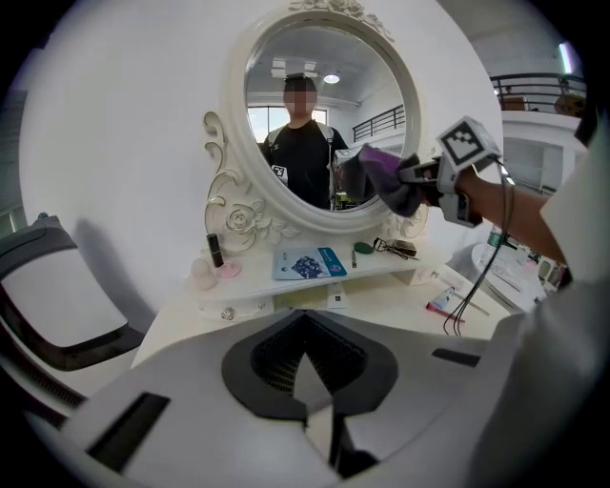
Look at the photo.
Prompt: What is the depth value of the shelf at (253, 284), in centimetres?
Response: 25.2

